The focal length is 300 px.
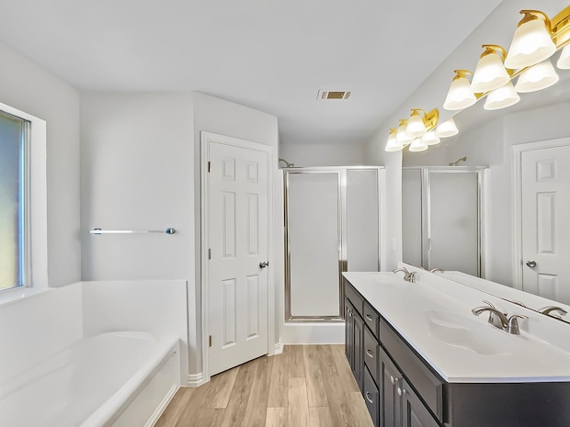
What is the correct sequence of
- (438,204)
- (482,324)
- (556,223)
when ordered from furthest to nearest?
(438,204), (482,324), (556,223)

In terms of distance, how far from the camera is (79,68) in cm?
204

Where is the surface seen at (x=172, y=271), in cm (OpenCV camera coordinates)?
(-91, 47, 241)

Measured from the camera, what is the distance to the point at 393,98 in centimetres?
254

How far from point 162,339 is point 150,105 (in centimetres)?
189

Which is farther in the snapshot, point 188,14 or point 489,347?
point 188,14

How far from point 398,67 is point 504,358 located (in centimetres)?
179

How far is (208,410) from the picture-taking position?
208 cm

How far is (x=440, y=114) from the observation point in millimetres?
2000

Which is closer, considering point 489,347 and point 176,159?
point 489,347

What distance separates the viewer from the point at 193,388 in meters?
2.34

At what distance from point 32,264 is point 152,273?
30.2 inches

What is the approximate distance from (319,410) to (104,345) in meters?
1.66

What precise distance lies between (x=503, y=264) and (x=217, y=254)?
1985 millimetres

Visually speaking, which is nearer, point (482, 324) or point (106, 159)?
point (482, 324)

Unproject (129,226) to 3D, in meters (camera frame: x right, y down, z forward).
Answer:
(-1.26, 0.10, 2.41)

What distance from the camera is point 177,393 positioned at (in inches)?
89.8

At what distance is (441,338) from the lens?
139 cm

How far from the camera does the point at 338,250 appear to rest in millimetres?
3286

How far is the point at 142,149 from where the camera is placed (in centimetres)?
241

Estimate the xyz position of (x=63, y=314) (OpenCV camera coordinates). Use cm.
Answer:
(-162, 74, 219)

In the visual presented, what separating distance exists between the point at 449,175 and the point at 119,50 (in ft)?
7.13

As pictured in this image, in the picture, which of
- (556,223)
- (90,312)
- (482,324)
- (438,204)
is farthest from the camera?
(90,312)
